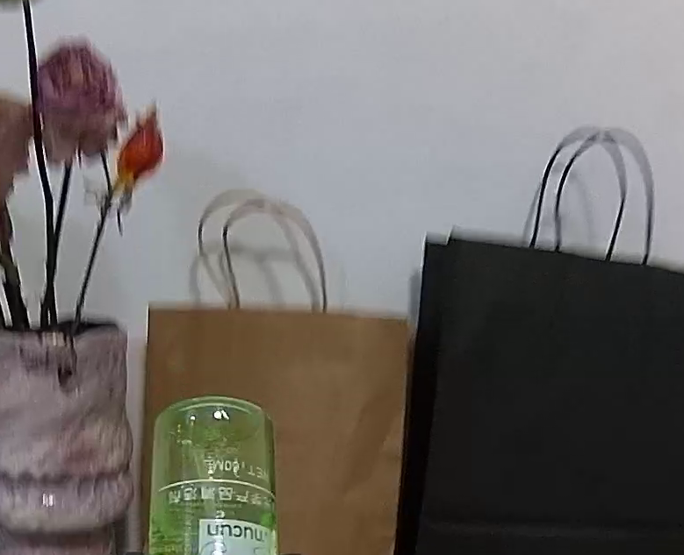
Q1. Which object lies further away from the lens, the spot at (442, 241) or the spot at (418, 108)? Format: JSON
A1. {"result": "spot at (418, 108)"}

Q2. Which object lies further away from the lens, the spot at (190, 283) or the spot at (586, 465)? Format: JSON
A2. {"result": "spot at (190, 283)"}

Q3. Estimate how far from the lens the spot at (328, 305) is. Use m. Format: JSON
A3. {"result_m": 0.545}

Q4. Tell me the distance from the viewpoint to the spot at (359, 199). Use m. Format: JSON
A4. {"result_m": 0.548}

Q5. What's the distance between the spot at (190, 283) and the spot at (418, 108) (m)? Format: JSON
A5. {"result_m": 0.246}

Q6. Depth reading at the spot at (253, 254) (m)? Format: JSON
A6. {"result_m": 0.542}

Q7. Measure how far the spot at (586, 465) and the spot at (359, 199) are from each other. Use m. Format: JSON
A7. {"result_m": 0.276}

